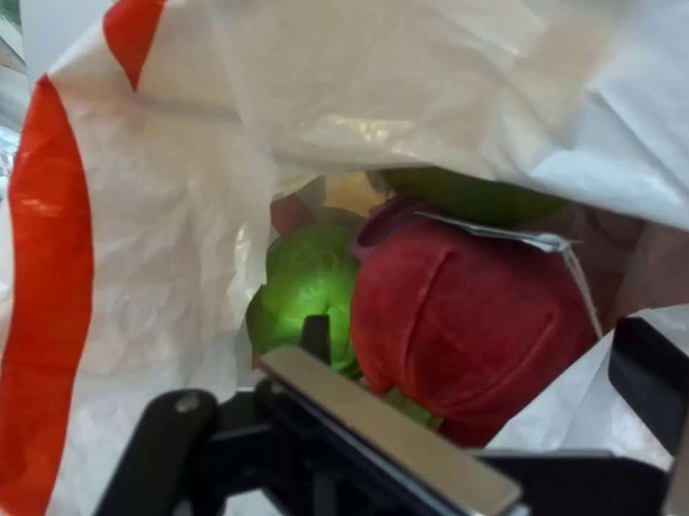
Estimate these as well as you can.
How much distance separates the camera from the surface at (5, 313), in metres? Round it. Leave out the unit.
0.16
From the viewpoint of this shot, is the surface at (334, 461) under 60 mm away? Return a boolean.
False
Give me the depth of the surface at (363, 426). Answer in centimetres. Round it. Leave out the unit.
9
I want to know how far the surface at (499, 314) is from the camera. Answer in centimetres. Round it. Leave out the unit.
16
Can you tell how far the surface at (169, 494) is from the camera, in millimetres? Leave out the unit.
80
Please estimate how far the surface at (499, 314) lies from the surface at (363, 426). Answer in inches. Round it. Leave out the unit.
3
